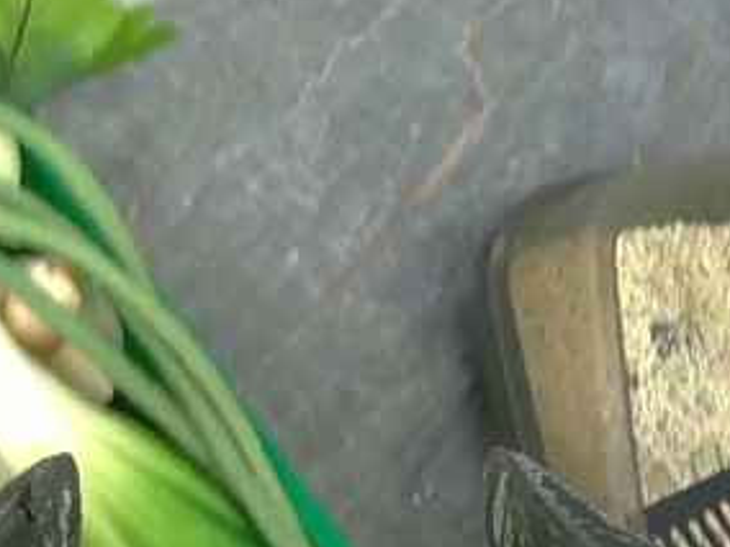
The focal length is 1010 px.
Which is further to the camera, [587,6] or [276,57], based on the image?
[587,6]

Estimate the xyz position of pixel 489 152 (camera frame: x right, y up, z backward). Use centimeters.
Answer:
(6.7, 6.5, -56.4)

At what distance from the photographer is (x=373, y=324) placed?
0.496m

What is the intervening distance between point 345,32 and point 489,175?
11.4 cm

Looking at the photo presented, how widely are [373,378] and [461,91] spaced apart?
0.609ft

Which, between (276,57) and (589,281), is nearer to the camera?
(589,281)

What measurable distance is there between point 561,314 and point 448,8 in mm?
251

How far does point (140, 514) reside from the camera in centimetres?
34.2

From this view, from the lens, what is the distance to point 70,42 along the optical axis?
408 mm

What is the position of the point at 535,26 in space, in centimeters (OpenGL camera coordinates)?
(10.0, 14.5, -61.6)

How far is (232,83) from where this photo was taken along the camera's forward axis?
53.6 centimetres

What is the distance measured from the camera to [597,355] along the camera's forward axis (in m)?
0.404

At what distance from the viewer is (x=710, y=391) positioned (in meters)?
0.528

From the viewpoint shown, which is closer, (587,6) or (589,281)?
(589,281)

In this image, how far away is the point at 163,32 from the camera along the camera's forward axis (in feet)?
1.505

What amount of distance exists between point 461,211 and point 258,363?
14.4 cm

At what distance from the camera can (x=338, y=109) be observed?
54.8cm

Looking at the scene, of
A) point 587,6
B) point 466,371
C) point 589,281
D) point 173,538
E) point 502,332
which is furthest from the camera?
point 587,6

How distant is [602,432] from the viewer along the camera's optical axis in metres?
0.396

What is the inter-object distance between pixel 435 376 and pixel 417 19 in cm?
22.0

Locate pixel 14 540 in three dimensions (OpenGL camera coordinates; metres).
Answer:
(-0.040, -0.030, -0.109)

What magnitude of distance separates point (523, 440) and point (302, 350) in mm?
117

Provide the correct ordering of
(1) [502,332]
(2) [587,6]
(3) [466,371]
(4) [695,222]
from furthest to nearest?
(2) [587,6] > (4) [695,222] > (3) [466,371] > (1) [502,332]
